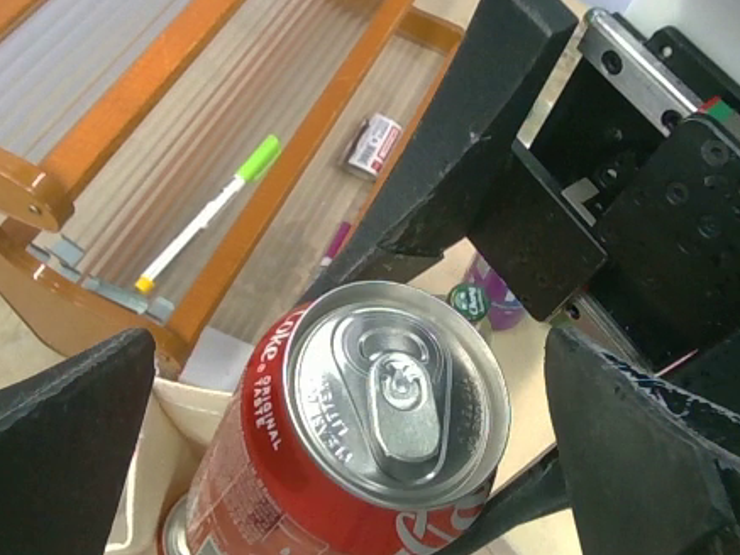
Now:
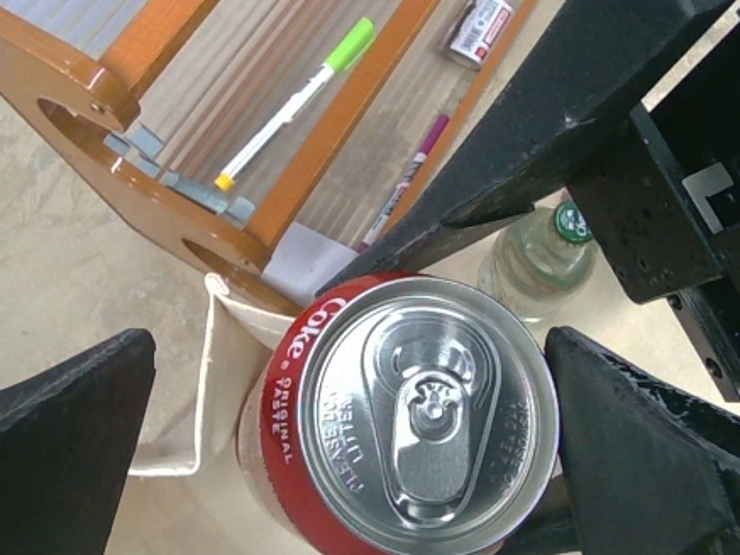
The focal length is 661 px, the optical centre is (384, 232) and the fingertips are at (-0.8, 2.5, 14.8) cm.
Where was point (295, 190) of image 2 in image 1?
[212, 288]
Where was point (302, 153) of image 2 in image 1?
[217, 255]
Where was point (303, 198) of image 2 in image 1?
[220, 298]
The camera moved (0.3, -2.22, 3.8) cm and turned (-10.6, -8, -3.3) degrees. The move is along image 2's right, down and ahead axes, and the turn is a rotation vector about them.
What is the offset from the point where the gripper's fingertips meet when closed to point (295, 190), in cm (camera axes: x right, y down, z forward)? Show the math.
Match in image 1: (212, 288)
Lens distortion: small
Corrected for the turn = (212, 288) rotated by (10.6, 8, 3.3) degrees = (308, 158)
Disparity in y = 158 − 190 = -32 px
Pixels from centre = 158 − 232 = -74 px
Depth = (focal length × move down − pixels from centre × move ahead) / disparity = (661 × (-2.22) − (-74) × 3.8) / (-32) = (-1467.42 − (-281.2)) / (-32) = -1186.22 / (-32) = 37.1 cm
Right of the camera = (x − centre x) × depth / focal length = (295 − 384) × 37.1 / 661 = -5.0 cm
Down from the camera = (y − centre y) × depth / focal length = (190 − 232) × 37.1 / 661 = -2.4 cm
Offset = (right, down, depth) − fingertips = (-5.0, -2.4, 37.1) − (-0.8, 2.5, 14.8) = (-4.2, -4.9, 22.3) cm
Would closing now pinch that exact spot? no
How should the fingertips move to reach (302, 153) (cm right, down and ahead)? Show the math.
Match in image 1: (217, 255)
Lens distortion: small
Corrected for the turn = (217, 255) rotated by (10.6, 8, 3.3) degrees = (314, 126)
Disparity in y = 126 − 153 = -27 px
Pixels from centre = 126 − 232 = -106 px
Depth = (focal length × move down − pixels from centre × move ahead) / disparity = (661 × (-2.22) − (-106) × 3.8) / (-27) = (-1467.42 − (-402.8)) / (-27) = -1064.62 / (-27) = 39.4 cm
Right of the camera = (x − centre x) × depth / focal length = (302 − 384) × 39.4 / 661 = -4.9 cm
Down from the camera = (y − centre y) × depth / focal length = (153 − 232) × 39.4 / 661 = -4.7 cm
Offset = (right, down, depth) − fingertips = (-4.9, -4.7, 39.4) − (-0.8, 2.5, 14.8) = (-4.1, -7.2, 24.6) cm
Would closing now pinch that exact spot? no
